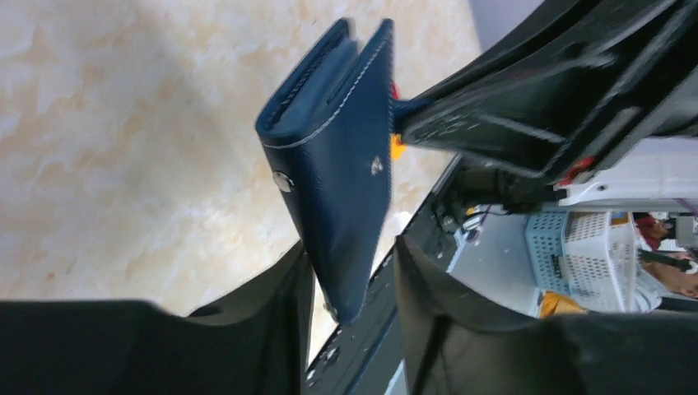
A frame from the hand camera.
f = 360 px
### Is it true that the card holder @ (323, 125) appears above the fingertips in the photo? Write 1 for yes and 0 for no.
1

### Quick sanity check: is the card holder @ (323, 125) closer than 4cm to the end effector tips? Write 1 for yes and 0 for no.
0

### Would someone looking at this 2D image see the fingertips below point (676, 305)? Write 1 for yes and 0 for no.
0

